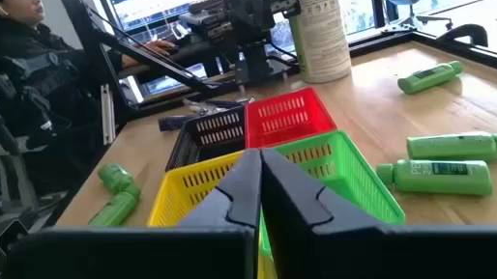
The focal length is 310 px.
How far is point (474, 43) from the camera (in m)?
0.59
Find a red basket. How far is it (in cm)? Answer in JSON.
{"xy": [288, 118], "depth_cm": 51.8}
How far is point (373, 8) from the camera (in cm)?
250.5
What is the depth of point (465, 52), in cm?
57.0
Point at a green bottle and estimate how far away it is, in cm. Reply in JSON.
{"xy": [436, 177], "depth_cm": 30.3}
